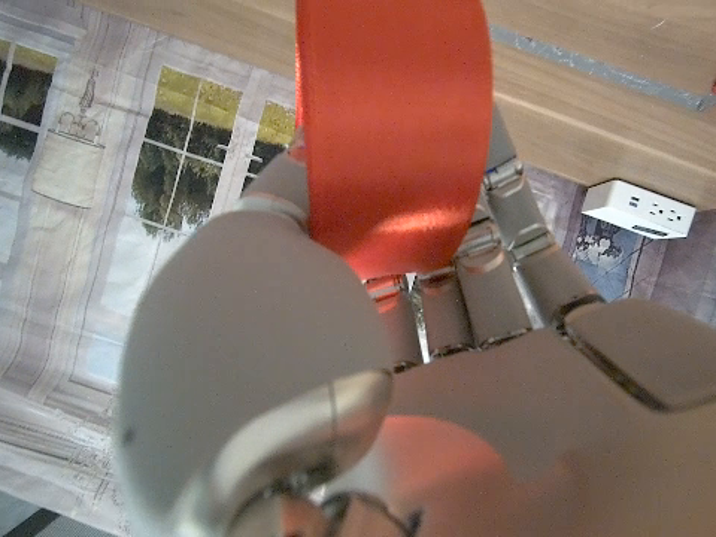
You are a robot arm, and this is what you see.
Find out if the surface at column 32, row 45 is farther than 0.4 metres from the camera Yes
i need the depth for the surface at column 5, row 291 The z-distance from the camera to the surface at column 5, row 291 is 66.1 centimetres.
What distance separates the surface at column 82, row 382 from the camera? In camera coordinates, the surface at column 82, row 382 has a depth of 64.6 centimetres.
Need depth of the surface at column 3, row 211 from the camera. The z-distance from the camera to the surface at column 3, row 211 is 65.9 centimetres.
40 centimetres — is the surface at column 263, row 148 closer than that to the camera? No
